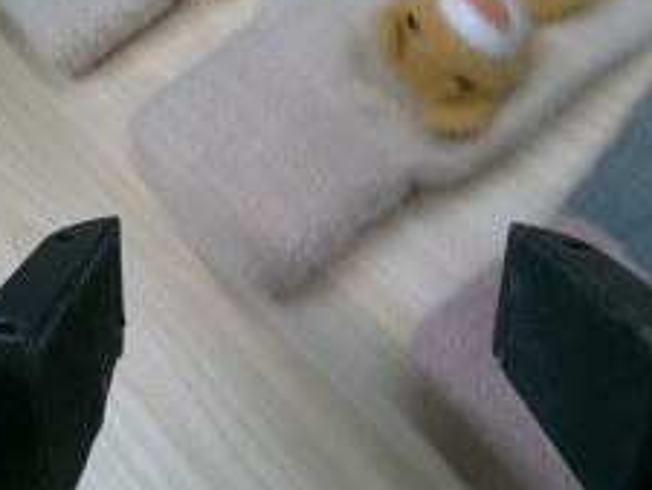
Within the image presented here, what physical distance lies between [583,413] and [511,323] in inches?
0.79

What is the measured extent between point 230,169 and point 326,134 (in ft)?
0.091

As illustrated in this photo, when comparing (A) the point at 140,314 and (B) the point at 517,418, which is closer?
(B) the point at 517,418

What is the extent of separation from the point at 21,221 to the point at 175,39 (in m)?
0.081

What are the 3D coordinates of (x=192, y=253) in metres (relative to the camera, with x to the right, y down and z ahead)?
(-0.039, 0.002, 0.180)

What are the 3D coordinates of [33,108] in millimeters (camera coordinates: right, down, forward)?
(-102, -48, 207)

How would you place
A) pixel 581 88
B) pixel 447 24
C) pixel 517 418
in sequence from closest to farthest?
pixel 517 418
pixel 447 24
pixel 581 88

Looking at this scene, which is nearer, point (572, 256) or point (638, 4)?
point (572, 256)

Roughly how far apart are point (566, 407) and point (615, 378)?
0.037 feet

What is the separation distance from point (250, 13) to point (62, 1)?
64 mm

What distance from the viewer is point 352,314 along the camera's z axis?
16.9 cm

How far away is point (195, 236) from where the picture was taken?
0.598 feet

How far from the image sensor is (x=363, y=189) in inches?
6.59

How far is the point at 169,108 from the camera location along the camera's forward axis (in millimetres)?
180

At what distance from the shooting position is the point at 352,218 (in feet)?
0.541

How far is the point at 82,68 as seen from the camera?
0.204 meters

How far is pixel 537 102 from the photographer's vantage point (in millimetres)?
176

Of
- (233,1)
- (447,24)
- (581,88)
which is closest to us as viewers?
(447,24)

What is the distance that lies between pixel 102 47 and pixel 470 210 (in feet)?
0.426

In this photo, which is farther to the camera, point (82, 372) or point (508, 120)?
point (508, 120)

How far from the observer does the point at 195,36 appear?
0.209m

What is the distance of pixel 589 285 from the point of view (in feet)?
0.271

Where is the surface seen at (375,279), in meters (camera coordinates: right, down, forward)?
(0.012, 0.009, 0.172)
